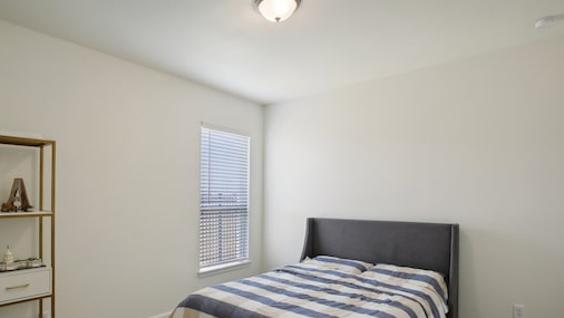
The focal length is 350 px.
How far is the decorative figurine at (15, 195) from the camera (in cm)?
244.7
